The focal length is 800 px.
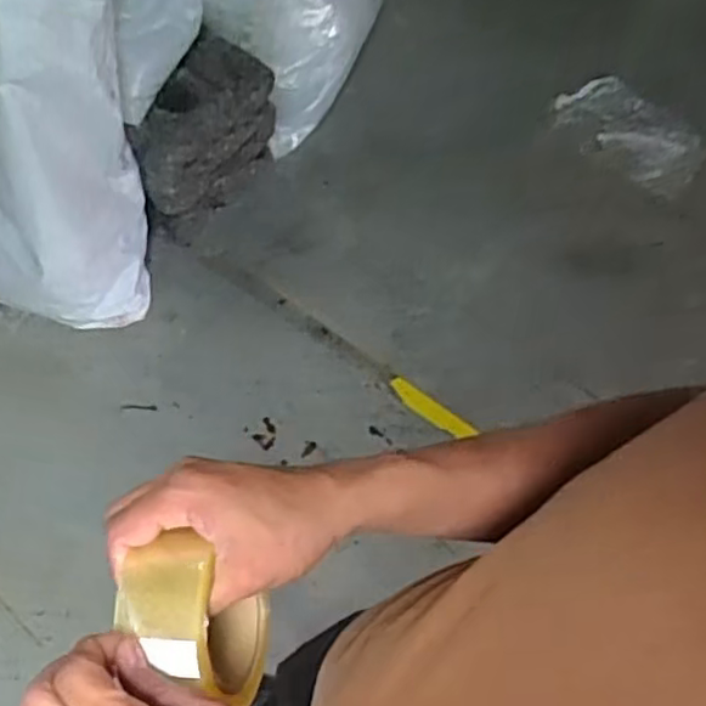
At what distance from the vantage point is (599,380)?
6.588 feet

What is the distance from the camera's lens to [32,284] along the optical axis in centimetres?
161.0

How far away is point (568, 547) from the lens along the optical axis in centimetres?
32.6

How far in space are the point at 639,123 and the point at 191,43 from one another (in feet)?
3.892

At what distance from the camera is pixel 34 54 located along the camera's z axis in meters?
1.290

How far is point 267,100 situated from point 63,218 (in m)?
0.502

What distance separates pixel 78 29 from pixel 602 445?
1.133 metres

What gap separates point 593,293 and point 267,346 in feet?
2.525

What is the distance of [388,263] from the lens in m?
1.964

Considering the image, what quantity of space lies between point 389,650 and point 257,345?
4.710 feet

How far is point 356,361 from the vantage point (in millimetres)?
1832

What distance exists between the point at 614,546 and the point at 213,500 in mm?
201

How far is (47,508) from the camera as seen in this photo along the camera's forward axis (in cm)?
153.7

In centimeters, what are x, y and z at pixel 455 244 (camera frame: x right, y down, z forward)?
(21.6, -23.0, 199.8)

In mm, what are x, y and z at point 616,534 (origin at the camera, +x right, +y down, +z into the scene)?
(95, 69, 309)

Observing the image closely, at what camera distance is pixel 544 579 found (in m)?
0.321

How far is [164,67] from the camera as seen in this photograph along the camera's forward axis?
5.397ft

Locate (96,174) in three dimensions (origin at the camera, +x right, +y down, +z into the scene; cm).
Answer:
(-50.2, -33.5, 156.7)
